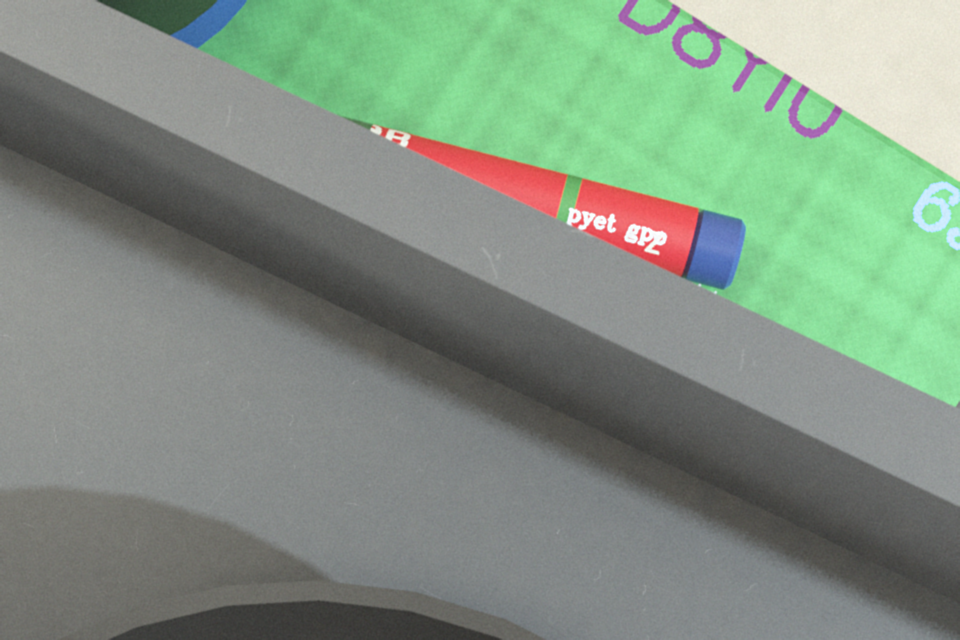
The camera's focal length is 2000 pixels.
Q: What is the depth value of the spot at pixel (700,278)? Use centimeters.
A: Depth: 36 cm.
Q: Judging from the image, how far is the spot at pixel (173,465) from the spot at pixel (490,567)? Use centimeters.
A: Looks like 6 cm.
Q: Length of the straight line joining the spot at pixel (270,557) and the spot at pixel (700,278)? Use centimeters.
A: Just about 9 cm.
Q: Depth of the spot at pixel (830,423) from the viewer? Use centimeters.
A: Estimated at 24 cm.
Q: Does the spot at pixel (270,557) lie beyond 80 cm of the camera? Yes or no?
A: No
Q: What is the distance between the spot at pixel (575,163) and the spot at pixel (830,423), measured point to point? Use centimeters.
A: ~14 cm
